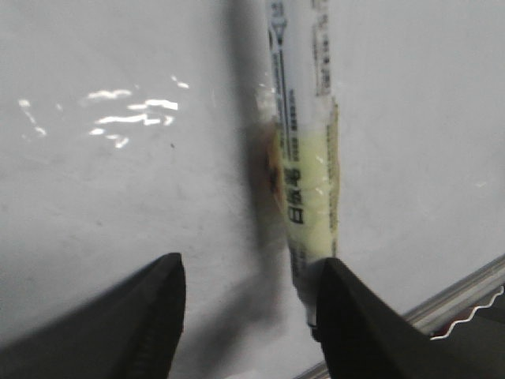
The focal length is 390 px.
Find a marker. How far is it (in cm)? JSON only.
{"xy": [298, 35], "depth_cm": 9.1}
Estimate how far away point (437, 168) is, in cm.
18.9
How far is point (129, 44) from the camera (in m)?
0.100
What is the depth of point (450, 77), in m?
0.175
